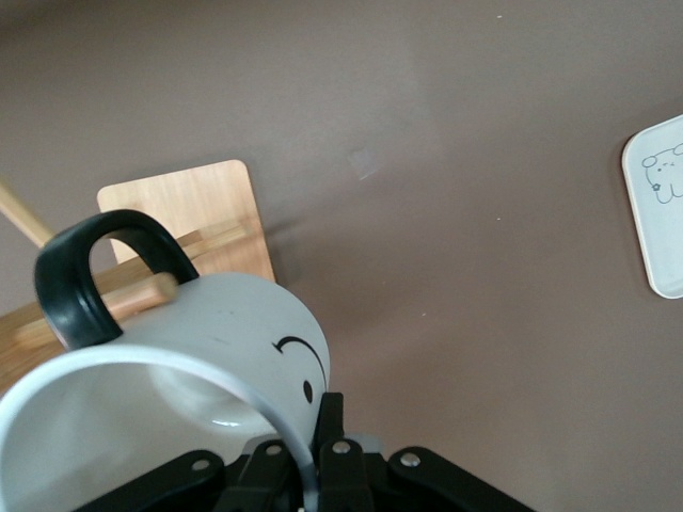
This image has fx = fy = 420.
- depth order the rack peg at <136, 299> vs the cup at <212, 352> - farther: The rack peg.
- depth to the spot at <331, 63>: 439 millimetres.
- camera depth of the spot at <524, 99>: 465 millimetres.
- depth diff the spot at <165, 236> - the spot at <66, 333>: 47 millimetres.
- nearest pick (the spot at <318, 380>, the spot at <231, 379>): The spot at <231, 379>.
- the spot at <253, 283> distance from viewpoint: 165 millimetres.
